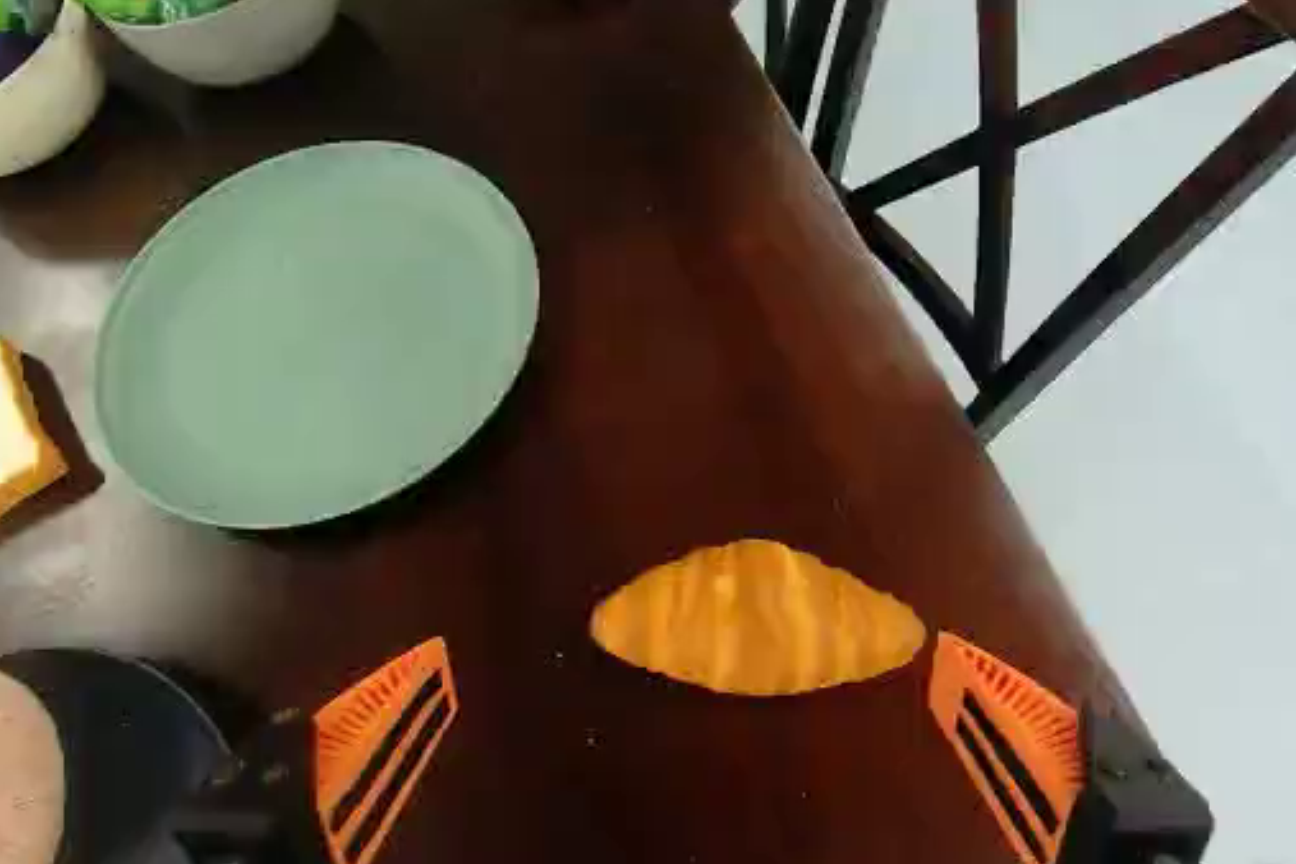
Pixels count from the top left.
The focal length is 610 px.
Q1. If the empty green plate at (318,331) were knocked straight sideways toward the closer of the photo's left and right edges, which edge would it head for, left or right?
A1. left

Q2. Left or right: which direction should I push the dark plate at (195,745) to widen its gap from the photo's centre line?
A2. left

Q3. To move the dark plate at (195,745) to the centre of the picture, should it be slid right or left?
A3. right

